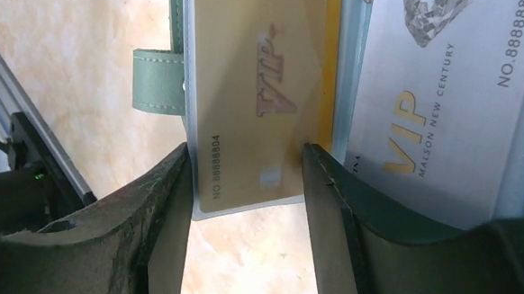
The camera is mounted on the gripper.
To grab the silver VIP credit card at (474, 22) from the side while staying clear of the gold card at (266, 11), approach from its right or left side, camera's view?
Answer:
right
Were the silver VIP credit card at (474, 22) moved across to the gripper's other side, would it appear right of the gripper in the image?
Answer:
no
